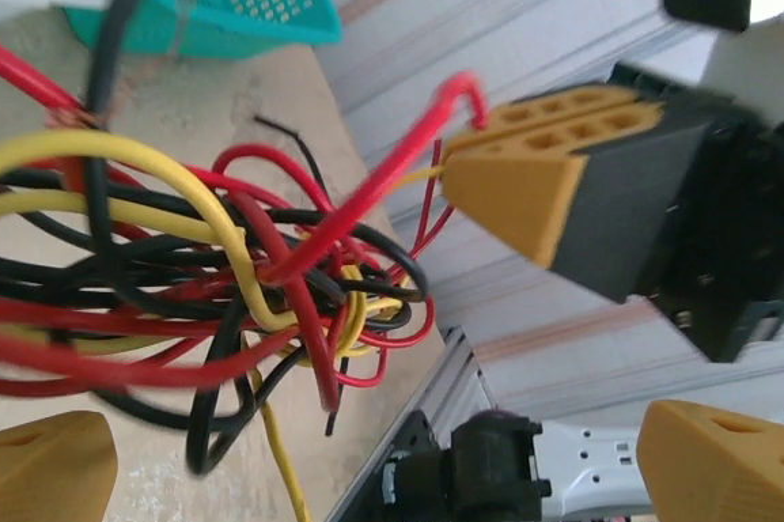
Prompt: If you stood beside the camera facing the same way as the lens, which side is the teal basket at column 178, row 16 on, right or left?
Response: left

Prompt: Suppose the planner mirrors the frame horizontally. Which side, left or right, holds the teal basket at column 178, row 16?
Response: right

